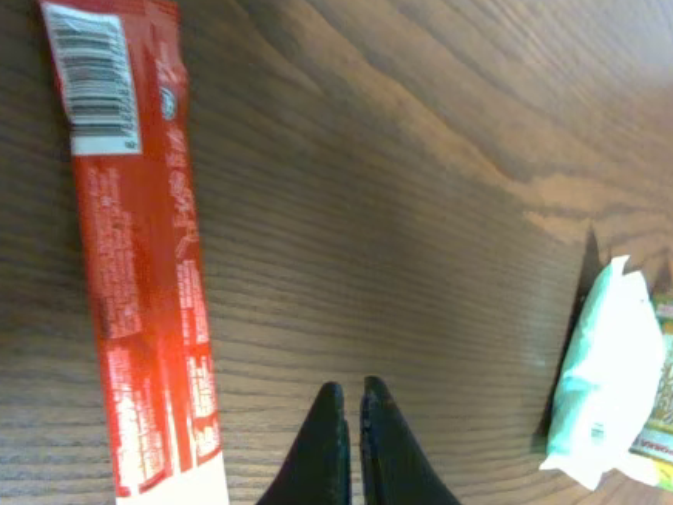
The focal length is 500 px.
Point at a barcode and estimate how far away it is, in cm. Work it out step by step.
Position in the image: (88, 44)
Edges: (81, 11), (111, 153)
Size in pixels = √((111 - 81)² + (153 - 11)²) = 145 px
Actual size ≈ 3.2 cm
Depth = focal length · actual size / size in pixels = 500 · 3.2 / 145 = 11.0 cm
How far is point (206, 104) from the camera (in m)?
0.14
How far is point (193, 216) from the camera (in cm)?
13.1
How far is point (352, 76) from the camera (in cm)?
17.4
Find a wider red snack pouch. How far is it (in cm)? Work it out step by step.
Position in the image: (111, 25)
Edges: (85, 253), (197, 236)
Size in pixels = √((197 - 85)² + (253 - 236)²) = 113 px
Actual size ≈ 2.7 cm
Depth = focal length · actual size / size in pixels = 500 · 2.7 / 113 = 11.9 cm
